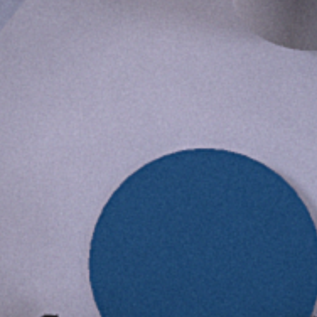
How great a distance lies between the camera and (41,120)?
16.6 centimetres

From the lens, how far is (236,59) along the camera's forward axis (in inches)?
5.78

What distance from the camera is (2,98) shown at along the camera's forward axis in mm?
177

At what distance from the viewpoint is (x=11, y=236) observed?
15.5 cm

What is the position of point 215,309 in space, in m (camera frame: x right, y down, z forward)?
(0.022, 0.059, 0.120)

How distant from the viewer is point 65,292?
141mm

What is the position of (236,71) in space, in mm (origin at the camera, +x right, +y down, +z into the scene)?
(35, -40, 145)

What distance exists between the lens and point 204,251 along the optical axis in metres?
0.126

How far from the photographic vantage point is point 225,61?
0.148m

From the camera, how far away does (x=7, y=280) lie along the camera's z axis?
15.0cm

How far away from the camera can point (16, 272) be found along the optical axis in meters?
0.150
